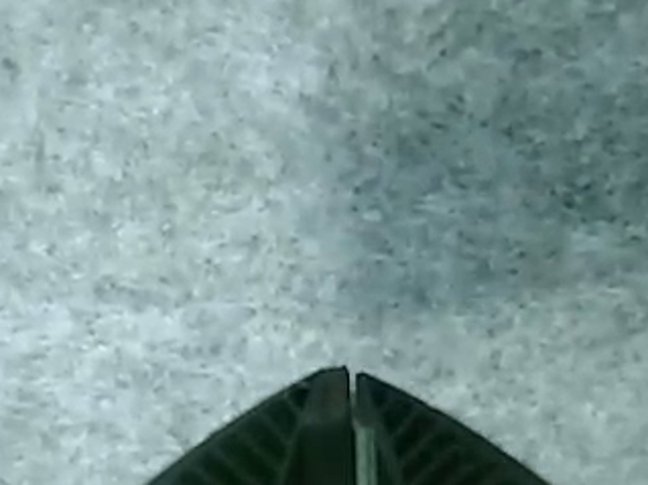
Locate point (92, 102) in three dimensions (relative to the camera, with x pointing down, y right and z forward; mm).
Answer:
(-20, -32, 132)

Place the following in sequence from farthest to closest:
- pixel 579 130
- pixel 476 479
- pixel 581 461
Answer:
pixel 581 461 → pixel 579 130 → pixel 476 479

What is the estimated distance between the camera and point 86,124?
133mm

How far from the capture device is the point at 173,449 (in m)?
0.153

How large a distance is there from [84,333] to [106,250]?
15 millimetres

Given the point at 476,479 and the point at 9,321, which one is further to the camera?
the point at 9,321

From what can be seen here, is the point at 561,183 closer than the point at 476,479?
No

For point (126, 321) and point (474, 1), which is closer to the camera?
point (474, 1)

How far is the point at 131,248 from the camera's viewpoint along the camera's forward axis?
0.140 meters

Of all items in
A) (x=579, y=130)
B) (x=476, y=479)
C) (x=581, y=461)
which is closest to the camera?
(x=476, y=479)

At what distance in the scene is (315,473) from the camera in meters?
0.113

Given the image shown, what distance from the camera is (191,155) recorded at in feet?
0.438

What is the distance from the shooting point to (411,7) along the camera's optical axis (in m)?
0.123

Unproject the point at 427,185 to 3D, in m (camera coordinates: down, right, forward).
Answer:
(-0.008, 0.015, 0.132)

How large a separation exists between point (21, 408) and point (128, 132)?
51mm

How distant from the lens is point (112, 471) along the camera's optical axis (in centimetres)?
15.6

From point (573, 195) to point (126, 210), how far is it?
2.58 inches

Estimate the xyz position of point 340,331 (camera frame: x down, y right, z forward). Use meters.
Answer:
(0.014, 0.003, 0.142)

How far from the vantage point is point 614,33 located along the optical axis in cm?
12.2

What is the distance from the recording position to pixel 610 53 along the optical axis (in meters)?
0.123

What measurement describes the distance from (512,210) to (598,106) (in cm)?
1.9

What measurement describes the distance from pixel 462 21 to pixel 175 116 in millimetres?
42

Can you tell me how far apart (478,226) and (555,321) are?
0.065ft
